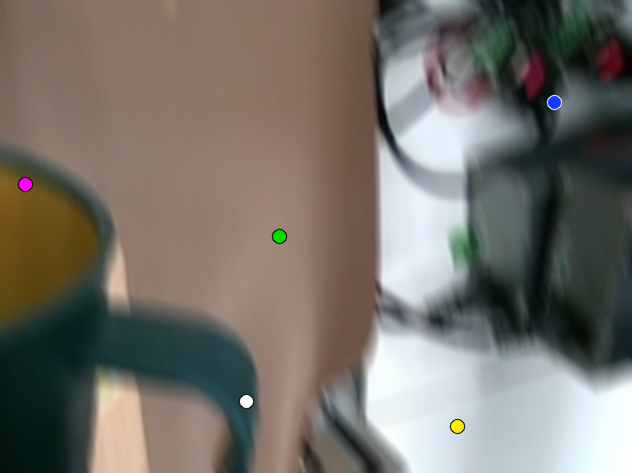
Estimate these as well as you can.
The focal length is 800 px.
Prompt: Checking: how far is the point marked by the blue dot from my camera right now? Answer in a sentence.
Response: The camera depth at the point marked by the blue dot is 20.3 in.

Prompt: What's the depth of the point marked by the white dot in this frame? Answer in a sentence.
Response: The camera sees the point marked by the white dot at a depth of 4.6 in.

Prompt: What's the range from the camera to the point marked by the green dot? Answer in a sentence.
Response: The distance between the camera and the point marked by the green dot comes out to 18.1 in.

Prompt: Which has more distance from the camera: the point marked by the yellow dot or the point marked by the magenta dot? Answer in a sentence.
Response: Comparing the point marked by the magenta dot with the point marked by the yellow dot, the object at greater depth is the point marked by the yellow dot.

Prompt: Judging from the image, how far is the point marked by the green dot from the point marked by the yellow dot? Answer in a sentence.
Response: Measured in 3D, the distance from the point marked by the green dot to the point marked by the yellow dot is 9.9 in.

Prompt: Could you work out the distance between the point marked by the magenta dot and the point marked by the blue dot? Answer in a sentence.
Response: A straight line from the point marked by the magenta dot to the point marked by the blue dot would be 16.6 in long.

